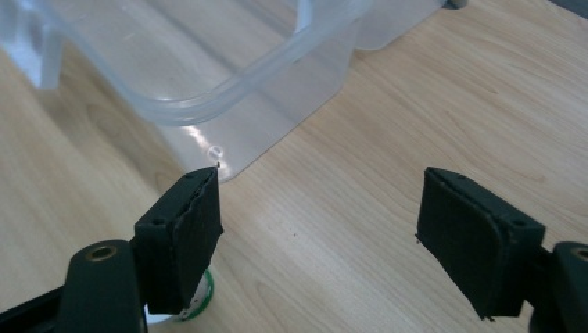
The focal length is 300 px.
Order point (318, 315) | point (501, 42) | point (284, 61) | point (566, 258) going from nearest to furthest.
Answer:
point (566, 258)
point (284, 61)
point (318, 315)
point (501, 42)

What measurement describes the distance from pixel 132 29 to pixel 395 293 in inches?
13.62

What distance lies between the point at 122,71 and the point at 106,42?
0.152 ft

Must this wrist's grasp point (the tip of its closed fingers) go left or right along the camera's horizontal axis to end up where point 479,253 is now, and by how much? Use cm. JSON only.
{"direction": "right", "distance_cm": 3.6}

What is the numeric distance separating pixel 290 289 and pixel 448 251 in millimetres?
142

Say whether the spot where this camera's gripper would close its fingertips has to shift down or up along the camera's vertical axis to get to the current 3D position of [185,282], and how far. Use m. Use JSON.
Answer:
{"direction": "down", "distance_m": 0.021}

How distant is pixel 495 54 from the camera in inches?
12.64

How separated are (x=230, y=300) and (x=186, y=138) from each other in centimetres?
13.5

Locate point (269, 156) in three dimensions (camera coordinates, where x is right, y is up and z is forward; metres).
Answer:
(-0.020, 0.008, 0.251)

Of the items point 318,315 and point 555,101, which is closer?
point 318,315

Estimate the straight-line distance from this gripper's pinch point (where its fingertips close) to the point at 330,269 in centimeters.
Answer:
12.1

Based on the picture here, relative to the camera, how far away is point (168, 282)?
0.07m

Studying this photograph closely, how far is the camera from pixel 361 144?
0.26m

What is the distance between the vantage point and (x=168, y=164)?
0.24 meters

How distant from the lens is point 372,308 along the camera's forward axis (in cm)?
20.1

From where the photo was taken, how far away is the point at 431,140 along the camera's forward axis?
10.48 inches

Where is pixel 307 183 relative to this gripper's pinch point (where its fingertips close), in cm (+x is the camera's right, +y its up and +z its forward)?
(0.2, -0.8, 12.9)

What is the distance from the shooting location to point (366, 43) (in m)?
0.28

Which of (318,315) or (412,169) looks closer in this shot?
(318,315)

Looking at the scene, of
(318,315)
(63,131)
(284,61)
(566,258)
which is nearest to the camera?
(566,258)

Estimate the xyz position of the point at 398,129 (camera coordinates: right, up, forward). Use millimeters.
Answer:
(94, 33, 270)

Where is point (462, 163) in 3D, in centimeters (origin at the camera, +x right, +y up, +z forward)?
(14.5, 0.3, 25.7)

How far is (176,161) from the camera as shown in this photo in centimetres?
24.5

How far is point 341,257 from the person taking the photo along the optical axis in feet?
0.71

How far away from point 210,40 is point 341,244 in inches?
9.41

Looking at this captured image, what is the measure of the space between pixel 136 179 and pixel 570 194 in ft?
1.16

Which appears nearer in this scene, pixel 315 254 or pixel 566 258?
pixel 566 258
